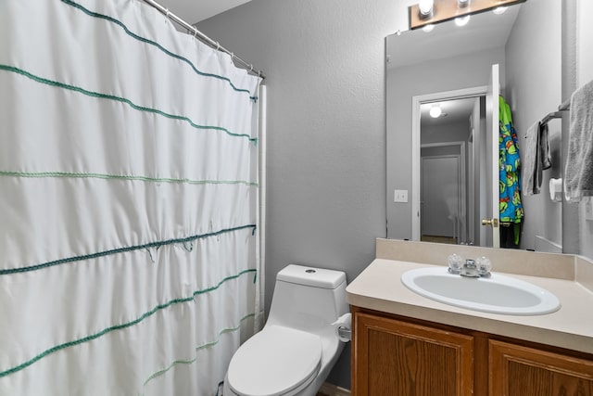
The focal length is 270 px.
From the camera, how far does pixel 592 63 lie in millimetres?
971

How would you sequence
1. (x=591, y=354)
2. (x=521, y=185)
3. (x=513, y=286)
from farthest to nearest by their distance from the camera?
1. (x=521, y=185)
2. (x=513, y=286)
3. (x=591, y=354)

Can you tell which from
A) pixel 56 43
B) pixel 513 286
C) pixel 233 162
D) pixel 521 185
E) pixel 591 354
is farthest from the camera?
pixel 233 162

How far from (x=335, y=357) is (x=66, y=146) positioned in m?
1.47

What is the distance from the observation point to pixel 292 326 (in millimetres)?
1566

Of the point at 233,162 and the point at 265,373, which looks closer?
the point at 265,373

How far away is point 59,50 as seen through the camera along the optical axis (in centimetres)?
88

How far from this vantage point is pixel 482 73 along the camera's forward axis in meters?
1.33

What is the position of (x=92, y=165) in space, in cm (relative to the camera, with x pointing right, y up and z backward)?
(-72, 11, -97)

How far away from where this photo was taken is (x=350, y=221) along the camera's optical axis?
161 cm

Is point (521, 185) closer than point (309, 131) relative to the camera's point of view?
Yes

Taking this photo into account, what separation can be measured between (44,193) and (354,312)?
43.5 inches

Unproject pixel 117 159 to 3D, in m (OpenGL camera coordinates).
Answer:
(-0.68, 0.14, -1.05)

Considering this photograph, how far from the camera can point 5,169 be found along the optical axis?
2.56 ft

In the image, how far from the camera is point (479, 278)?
1151 mm

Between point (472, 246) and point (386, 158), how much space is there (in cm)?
60

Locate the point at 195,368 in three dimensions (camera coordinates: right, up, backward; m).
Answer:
(-0.50, -0.84, -1.36)

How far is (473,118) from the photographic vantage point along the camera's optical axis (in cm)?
135

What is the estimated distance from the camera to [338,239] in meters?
1.64

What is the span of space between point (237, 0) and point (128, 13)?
3.59ft

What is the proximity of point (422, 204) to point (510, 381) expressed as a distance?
84 centimetres

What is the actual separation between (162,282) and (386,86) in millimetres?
1493

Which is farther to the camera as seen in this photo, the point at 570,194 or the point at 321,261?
the point at 321,261
